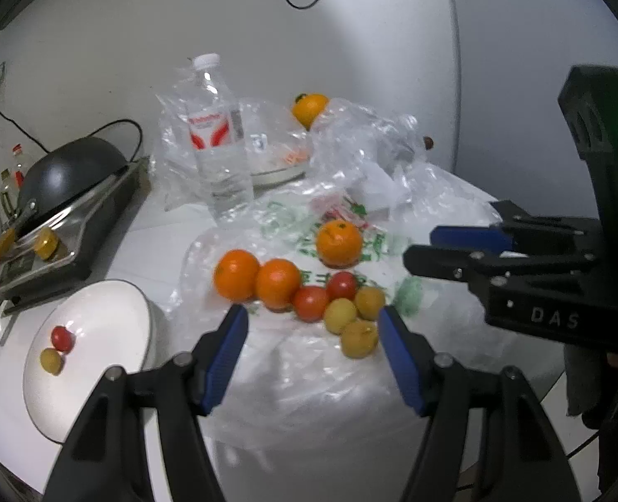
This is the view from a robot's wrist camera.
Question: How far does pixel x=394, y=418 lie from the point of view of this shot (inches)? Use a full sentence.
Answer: Along the camera's viewing axis, pixel x=394, y=418 is 4.9 in out.

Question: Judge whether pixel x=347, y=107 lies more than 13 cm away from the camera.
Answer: yes

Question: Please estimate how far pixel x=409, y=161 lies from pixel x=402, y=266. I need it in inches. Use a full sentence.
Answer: The actual distance between pixel x=409, y=161 and pixel x=402, y=266 is close to 5.4 in.

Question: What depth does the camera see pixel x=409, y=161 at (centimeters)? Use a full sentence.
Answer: Looking through the camera, pixel x=409, y=161 is about 28.3 cm away.

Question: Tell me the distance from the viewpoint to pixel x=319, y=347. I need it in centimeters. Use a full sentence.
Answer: Pixel x=319, y=347 is at a depth of 17.4 cm.

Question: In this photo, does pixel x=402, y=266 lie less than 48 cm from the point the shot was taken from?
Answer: yes

